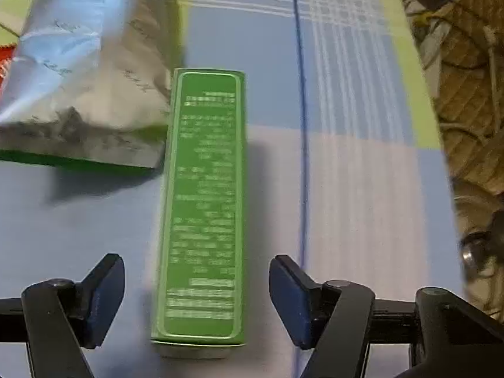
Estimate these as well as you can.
Is the 13 millimeters opening of the gripper wide enough for the green box at (205,198)? Return a boolean.
false
Which side of the image would the green box at (205,198) move toward on its way to the silver pouch at (90,64), the left or the right?
left
To place the silver pouch at (90,64) at the green box at (205,198), would a person move it down or up in the picture?
down
